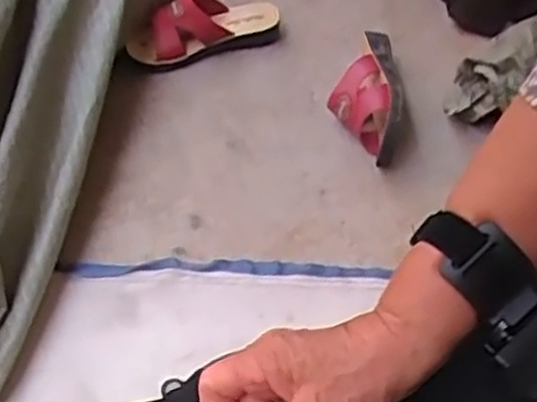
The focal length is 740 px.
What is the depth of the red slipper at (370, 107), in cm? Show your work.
Edges: (378, 31), (378, 167)
Physical span across the view ~ 18.2 cm
Apparent span = 167 - 31 = 136 px
Distance = focal length * physical span / apparent span = 740 * 18.2 / 136 = 99.0 cm
